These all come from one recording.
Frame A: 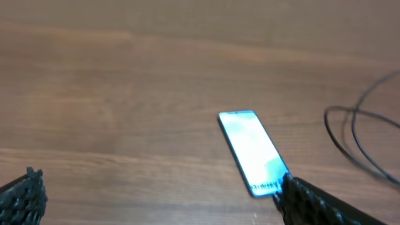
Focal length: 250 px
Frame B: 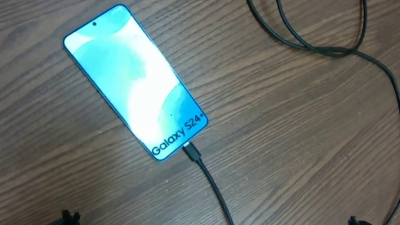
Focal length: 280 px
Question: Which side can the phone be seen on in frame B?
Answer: left

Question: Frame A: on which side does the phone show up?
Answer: right

